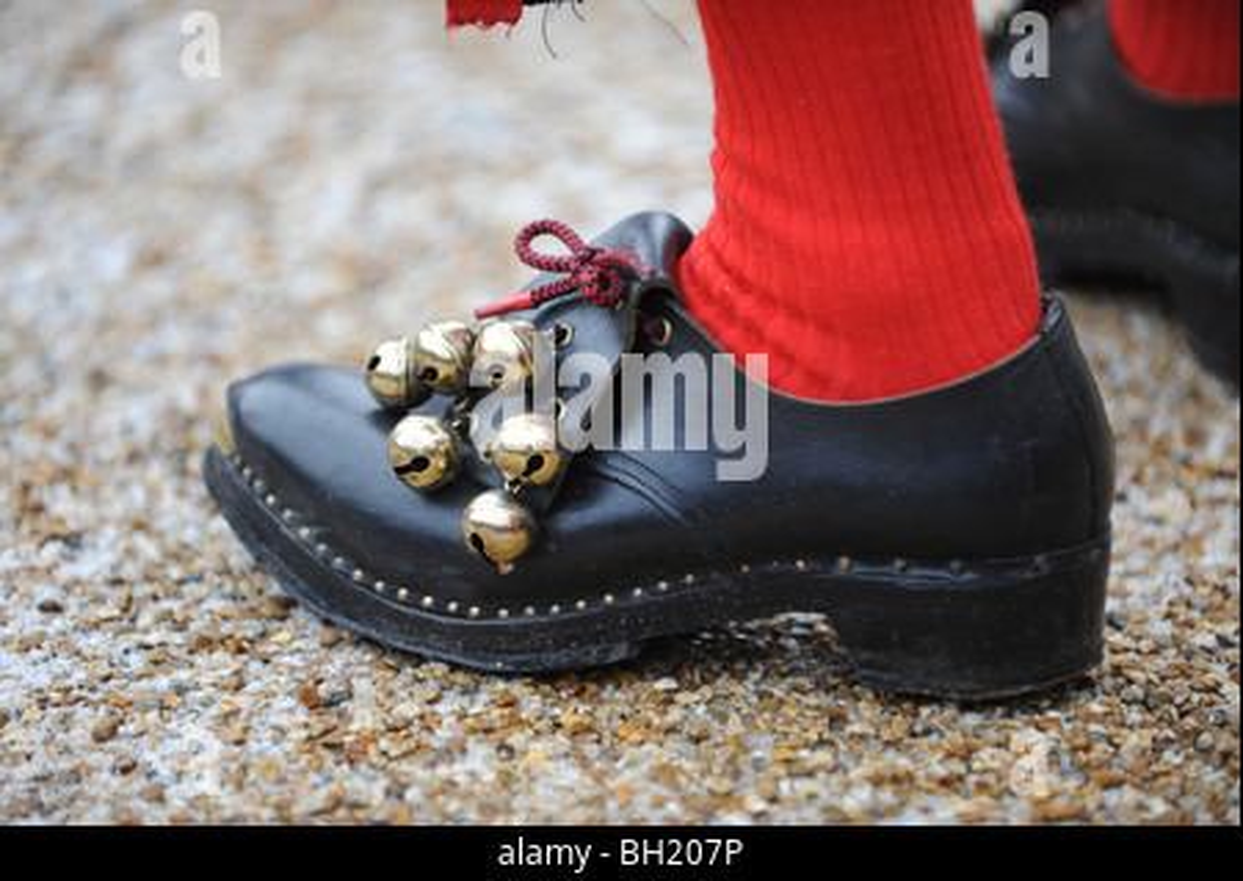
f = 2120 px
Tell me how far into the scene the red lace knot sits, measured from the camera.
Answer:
roughly 707 mm
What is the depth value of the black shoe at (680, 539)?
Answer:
roughly 688 mm
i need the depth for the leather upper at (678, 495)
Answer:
roughly 686 mm
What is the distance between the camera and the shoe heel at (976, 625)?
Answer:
roughly 673 mm
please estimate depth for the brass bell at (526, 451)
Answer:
roughly 684 mm
